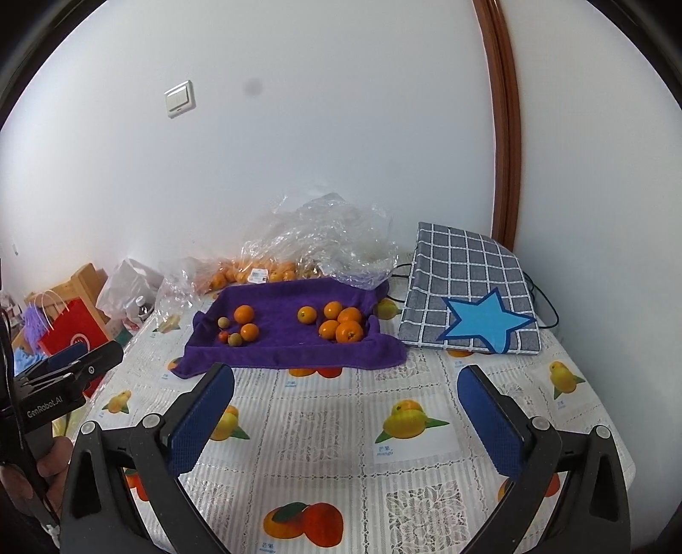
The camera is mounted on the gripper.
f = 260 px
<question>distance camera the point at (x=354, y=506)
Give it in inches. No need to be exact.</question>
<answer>8 in.</answer>
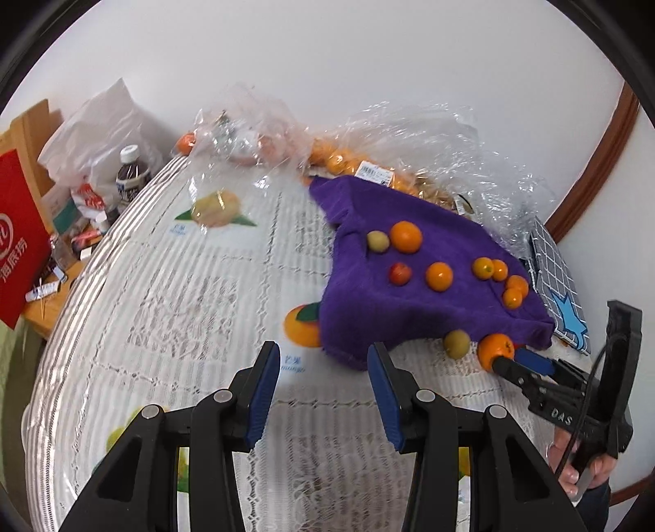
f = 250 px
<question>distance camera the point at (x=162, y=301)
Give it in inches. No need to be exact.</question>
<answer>7 in.</answer>
